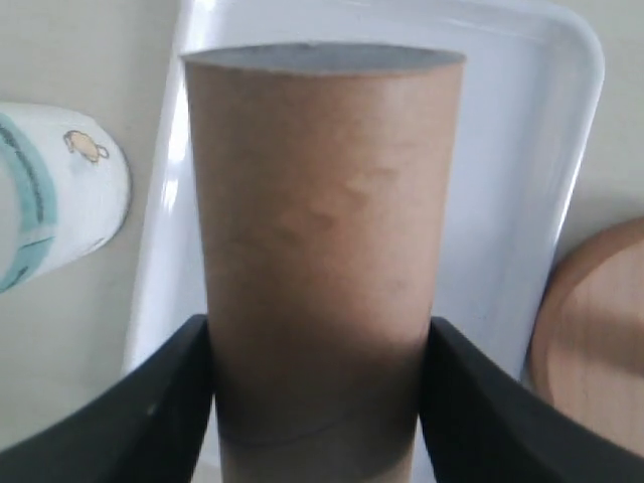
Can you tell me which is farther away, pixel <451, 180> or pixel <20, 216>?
Pixel <451, 180>.

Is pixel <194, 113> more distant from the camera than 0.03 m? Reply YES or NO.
YES.

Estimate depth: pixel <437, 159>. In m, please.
0.084 m.

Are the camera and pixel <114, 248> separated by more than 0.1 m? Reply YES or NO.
YES.

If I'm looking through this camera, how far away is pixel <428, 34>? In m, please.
0.230 m.

